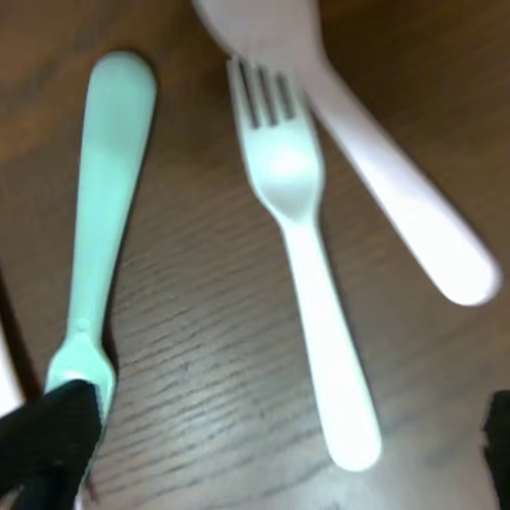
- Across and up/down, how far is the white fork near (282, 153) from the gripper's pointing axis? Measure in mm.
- Left 3 mm and up 35 mm.
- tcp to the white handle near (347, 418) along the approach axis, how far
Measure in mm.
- Roughly 70 mm.
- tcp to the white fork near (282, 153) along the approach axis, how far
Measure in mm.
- Roughly 93 mm.
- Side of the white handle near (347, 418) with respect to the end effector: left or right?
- Right.
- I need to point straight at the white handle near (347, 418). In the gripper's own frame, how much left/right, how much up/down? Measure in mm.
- Right 23 mm and down 67 mm.
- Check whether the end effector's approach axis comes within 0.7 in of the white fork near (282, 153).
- No.
